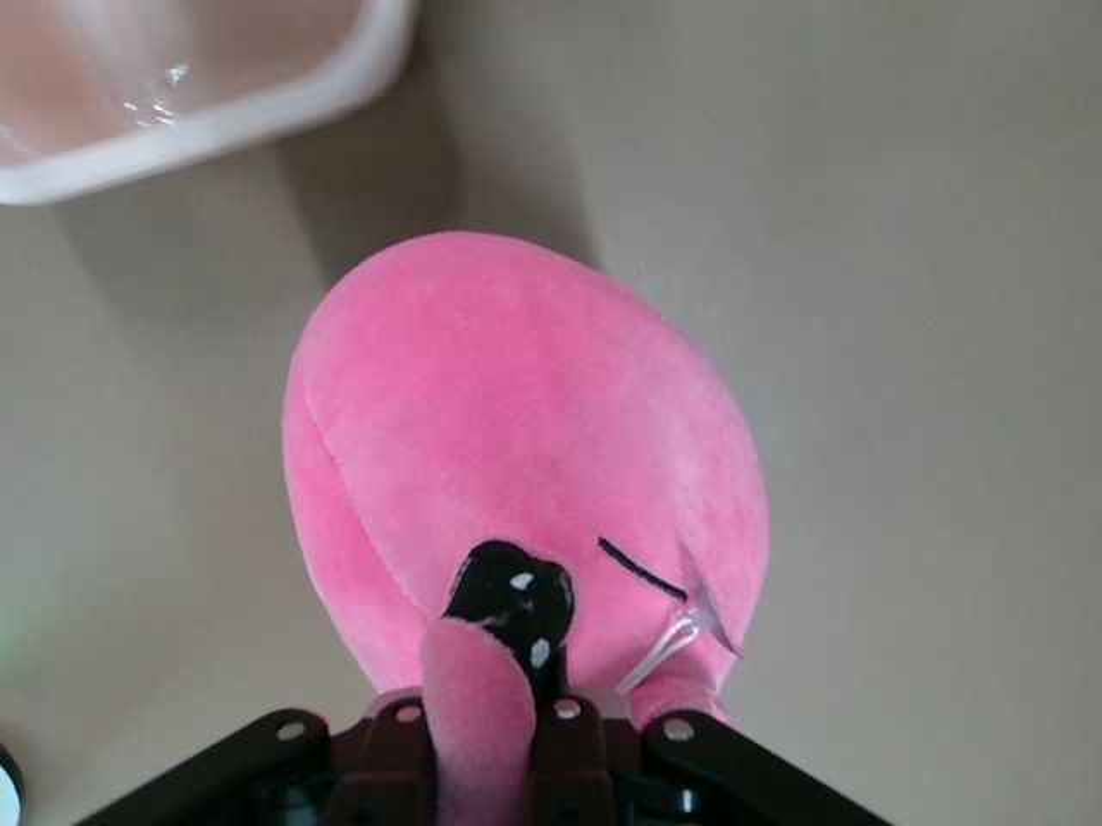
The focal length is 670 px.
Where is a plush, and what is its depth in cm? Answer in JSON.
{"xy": [526, 489], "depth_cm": 20.0}
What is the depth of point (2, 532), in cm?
48.0
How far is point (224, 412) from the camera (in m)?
0.455
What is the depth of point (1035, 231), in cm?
42.7
